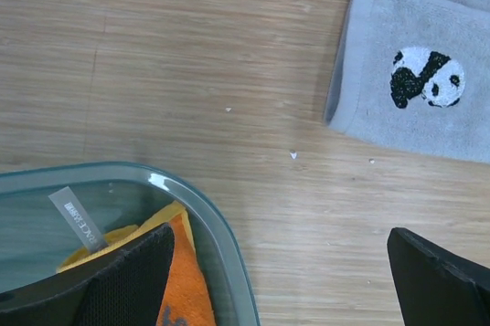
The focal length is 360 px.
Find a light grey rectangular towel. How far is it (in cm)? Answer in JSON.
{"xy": [452, 69], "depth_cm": 28.6}
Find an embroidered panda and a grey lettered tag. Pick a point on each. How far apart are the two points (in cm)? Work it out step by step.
Embroidered panda: at (424, 72), depth ~ 28.5 cm
Grey lettered tag: at (65, 200), depth ~ 21.5 cm
Gap in the image plane ~ 26.3 cm
Depth gap = 28.5 - 21.5 = 7.0 cm
Total distance = sqrt(gap in the image plane**2 + depth gap**2) = sqrt(26.3**2 + 7.0**2) = 27.2 cm
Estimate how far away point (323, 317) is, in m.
0.328
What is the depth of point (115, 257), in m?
0.105
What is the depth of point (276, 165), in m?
0.295
